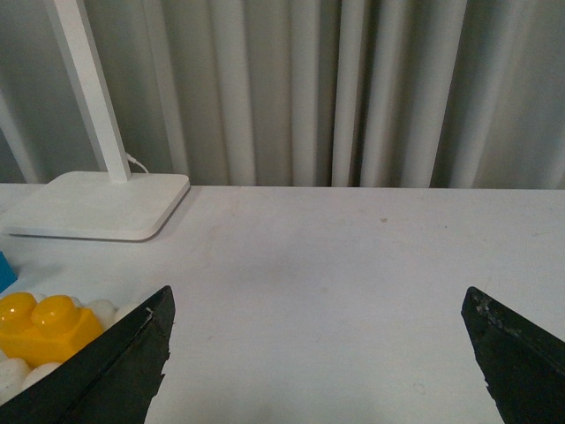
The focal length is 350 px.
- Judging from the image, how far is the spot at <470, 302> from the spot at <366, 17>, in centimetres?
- Close to 46.0 cm.
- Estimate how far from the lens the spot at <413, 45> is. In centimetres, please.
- Depth: 47.3 cm.
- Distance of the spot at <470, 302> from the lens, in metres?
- Roughly 0.095 m.
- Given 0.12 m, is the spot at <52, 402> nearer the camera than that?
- Yes.
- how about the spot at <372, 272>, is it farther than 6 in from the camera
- Yes.
